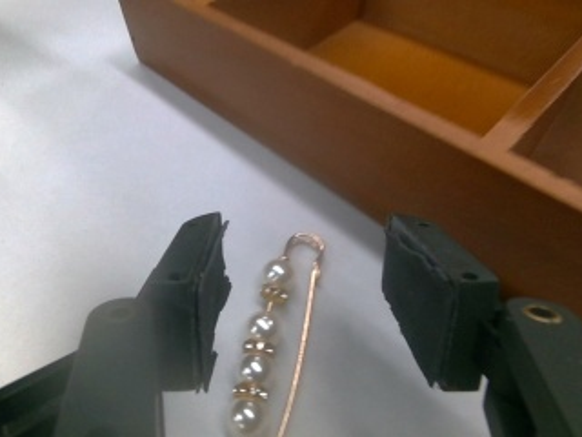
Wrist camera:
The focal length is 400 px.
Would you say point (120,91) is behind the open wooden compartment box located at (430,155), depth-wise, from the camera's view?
Yes

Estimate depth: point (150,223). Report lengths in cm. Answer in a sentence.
Relative to the camera, point (150,223) sits at a depth of 15.5 centimetres.

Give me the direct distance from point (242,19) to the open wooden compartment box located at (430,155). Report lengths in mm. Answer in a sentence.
The distance separating point (242,19) and the open wooden compartment box located at (430,155) is roughly 114 millimetres.

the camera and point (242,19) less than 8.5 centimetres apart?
No

